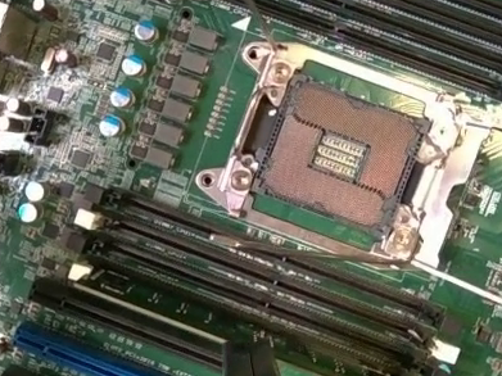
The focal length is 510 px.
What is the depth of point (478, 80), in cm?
20.0
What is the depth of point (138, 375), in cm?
20.6
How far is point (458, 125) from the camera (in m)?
0.202
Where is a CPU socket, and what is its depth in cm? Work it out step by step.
Position in the image: (358, 163)
Edges: (242, 123), (448, 195)
Span in pixels = sqrt((448 - 242)**2 + (195 - 123)**2) = 218 px
Actual span ~ 8.6 cm
Depth = focal length * actual span / span in pixels = 510 * 8.6 / 218 = 20.1 cm
